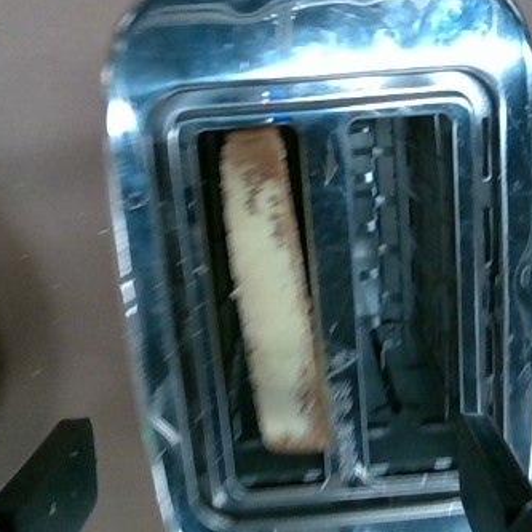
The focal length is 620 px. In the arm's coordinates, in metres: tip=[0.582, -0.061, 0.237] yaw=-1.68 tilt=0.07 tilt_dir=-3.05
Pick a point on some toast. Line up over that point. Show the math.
Toast: pixel (270, 289)
Going straight down, the gripper lands at: (281, 369)
Error right in the picture ≈ -0.003 m
Error up in the picture ≈ 0.027 m
Picture right, in the arm's axes = (cos(yaw), sin(yaw)) = (cos(-1.68), sin(-1.68)) = (-0.109, -0.994)
Picture up, in the arm's axes = (-sin(yaw), cos(yaw)) = (0.994, -0.109)
Move = error right × picture right + error up × picture up = -0.003 × (-0.109, -0.994) + 0.027 × (0.994, -0.109) = (0.027, 0.000) m
New position = tip + move = (0.582, -0.061) + (0.027, 0.000) = (0.609, -0.061) m
Length of the move = √(0.027² + 0.000²) = 0.027 m
Lined up already (within 0.02 m)? 0.027 ≥ 0.02, so no
